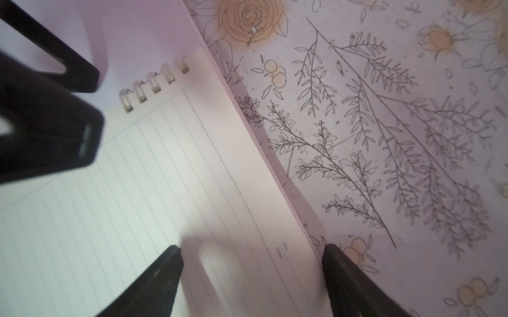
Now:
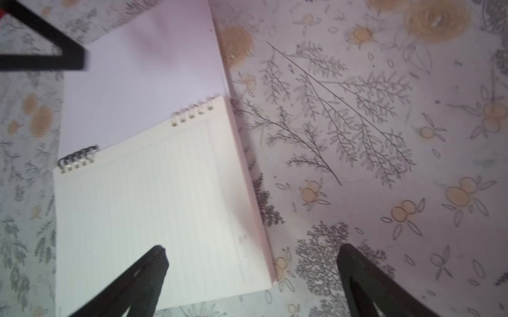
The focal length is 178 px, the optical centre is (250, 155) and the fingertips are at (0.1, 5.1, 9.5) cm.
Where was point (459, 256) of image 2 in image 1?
out of view
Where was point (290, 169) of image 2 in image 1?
[329, 217]
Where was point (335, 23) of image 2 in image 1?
[405, 14]
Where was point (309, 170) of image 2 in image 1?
[355, 222]
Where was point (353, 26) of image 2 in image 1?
[429, 25]
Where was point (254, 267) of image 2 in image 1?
out of view
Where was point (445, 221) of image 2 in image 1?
out of view
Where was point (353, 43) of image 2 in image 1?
[428, 49]
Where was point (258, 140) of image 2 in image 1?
[284, 167]
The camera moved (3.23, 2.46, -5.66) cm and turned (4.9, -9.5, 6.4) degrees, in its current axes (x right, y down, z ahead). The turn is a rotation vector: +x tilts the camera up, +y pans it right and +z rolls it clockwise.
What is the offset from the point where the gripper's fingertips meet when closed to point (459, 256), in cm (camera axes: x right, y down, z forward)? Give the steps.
Same point in image 1: out of view, so can't triangulate
Estimated depth ≈ 11.4 cm
Right of the camera ≈ 13.4 cm
Down from the camera ≈ 6.1 cm
From the fingertips = (right, down, depth) - fingertips = (13.4, 6.1, 11.4) - (0.1, 5.1, 9.5) = (13.3, 1.0, 1.9) cm
If I closed now, would that point be between the fingertips? no
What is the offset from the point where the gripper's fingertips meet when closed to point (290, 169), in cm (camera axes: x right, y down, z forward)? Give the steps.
Same point in image 1: (329, 217)
Lens distortion: small
Without the rotation = (329, 217) rotated by (-4.9, 9.5, -6.4) degrees = (380, 230)
Shift in x = 380 - 290 = 90 px
Pixels from centre = 380 - 250 = 130 px
Depth = (focal length × move right - pixels from centre × move ahead) / shift = (178 × 3.23 - 130 × (-5.66)) / 90 = (574.94 - (-735.8)) / 90 = 1310.74 / 90 = 14.6 cm
Right of the camera = (x - centre x) × depth / focal length = (290 - 250) × 14.6 / 178 = 3.3 cm
Down from the camera = (y - centre y) × depth / focal length = (169 - 155) × 14.6 / 178 = 1.1 cm
From the fingertips = (right, down, depth) - fingertips = (3.3, 1.1, 14.6) - (0.1, 5.1, 9.5) = (3.2, -4.0, 5.1) cm
If I closed now, would that point be between the fingertips? no
